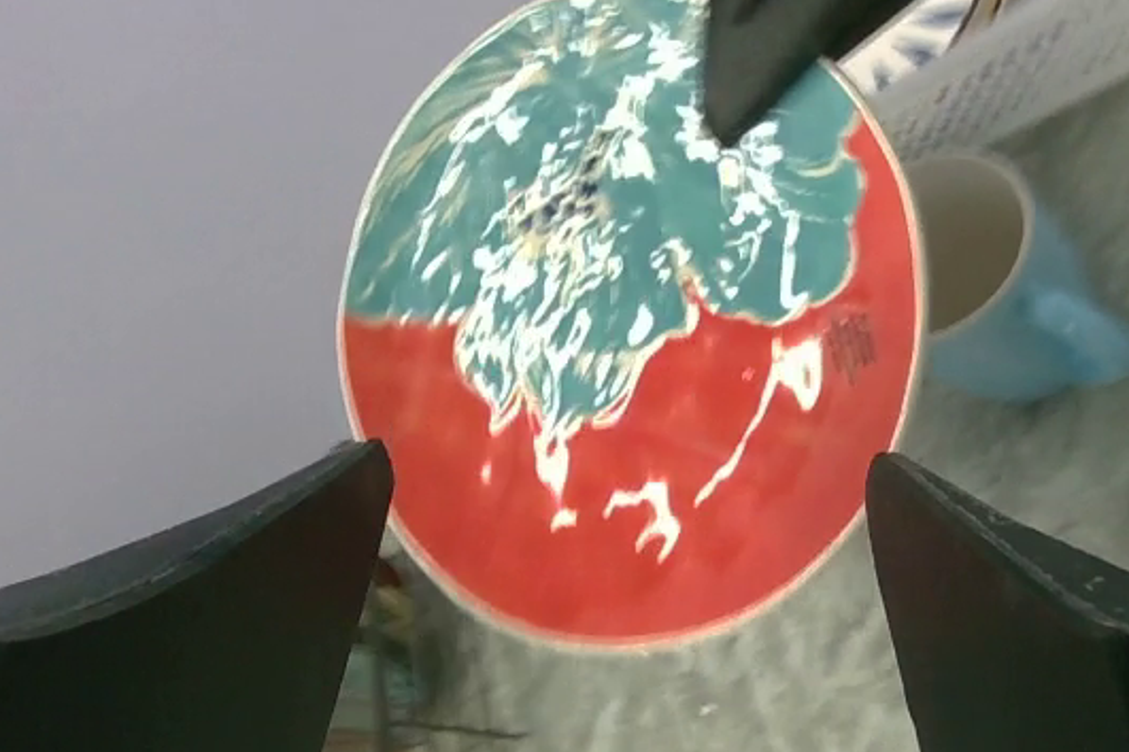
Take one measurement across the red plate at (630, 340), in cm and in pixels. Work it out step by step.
Real size: about 17.2 cm
Edge pixels: (480, 615), (715, 146)
Size in pixels = sqrt((715 - 480)^2 + (615 - 146)^2) = 525 px
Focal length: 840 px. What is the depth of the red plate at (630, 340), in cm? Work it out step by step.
Distance = focal length * real size / size in pixels = 840 * 17.2 / 525 = 27.5 cm
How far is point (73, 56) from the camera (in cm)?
54.1
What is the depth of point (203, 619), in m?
0.090
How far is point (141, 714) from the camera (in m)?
0.080
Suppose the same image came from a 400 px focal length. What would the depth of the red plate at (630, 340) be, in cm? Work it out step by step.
Distance = focal length * real size / size in pixels = 400 * 17.2 / 525 = 13.1 cm
